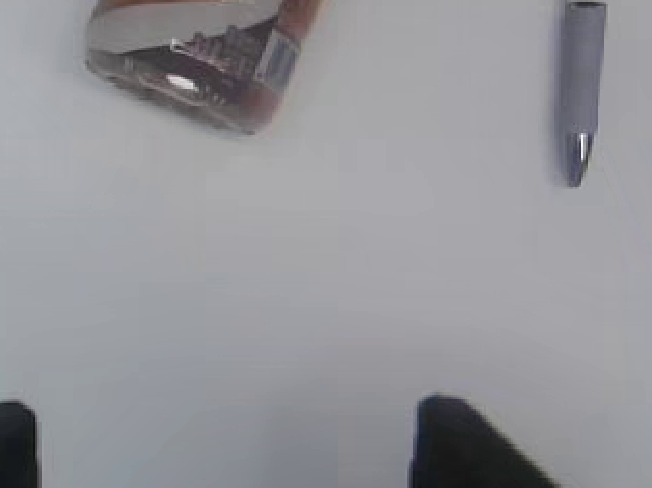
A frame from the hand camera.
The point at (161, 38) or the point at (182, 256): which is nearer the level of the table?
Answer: The one that's lower is the point at (182, 256).
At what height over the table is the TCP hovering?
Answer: The fingertips are 7.7 in off the table.
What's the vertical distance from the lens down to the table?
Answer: The lens's height over the table is 12.4 in.
